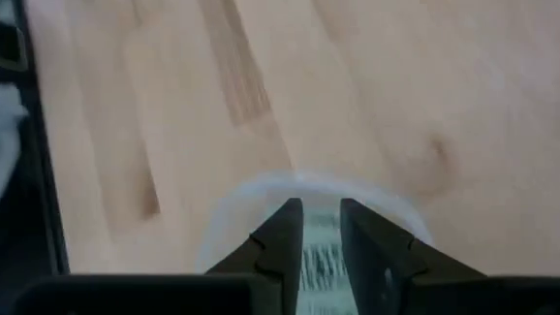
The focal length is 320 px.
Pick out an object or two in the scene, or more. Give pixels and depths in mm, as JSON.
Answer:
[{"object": "sachet", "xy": [319, 262], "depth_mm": 158}, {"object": "bin", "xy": [297, 190], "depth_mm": 173}]

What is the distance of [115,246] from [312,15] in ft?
0.65

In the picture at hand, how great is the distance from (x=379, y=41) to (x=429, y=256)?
0.425 ft

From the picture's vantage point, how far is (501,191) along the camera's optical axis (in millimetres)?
136

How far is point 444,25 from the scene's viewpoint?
0.15 m

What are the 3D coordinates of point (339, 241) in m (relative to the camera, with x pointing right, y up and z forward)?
(0.030, -0.042, 0.157)

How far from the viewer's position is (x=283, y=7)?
186mm

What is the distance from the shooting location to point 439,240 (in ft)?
0.47

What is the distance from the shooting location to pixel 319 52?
0.575 feet

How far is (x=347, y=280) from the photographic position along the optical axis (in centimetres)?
15.2

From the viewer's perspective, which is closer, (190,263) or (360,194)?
(360,194)

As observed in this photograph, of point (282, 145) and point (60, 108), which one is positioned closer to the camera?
point (282, 145)

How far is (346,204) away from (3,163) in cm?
30.9

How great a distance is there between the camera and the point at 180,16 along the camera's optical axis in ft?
0.71

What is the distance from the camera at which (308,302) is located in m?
0.16

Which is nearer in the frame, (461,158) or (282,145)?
(461,158)

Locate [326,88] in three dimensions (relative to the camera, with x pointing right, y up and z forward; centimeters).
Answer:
(2.6, 3.8, 17.2)

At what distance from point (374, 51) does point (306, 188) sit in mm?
81
